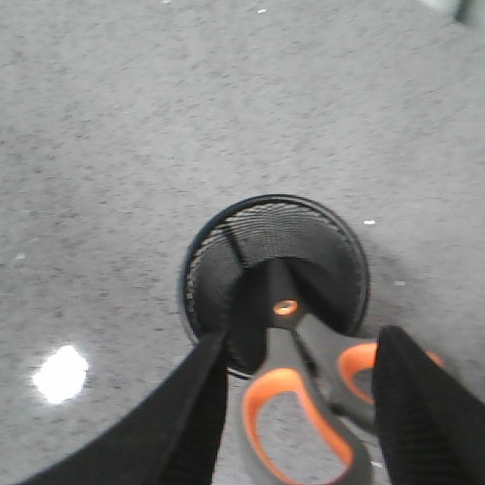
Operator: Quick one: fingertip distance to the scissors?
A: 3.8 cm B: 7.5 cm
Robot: B
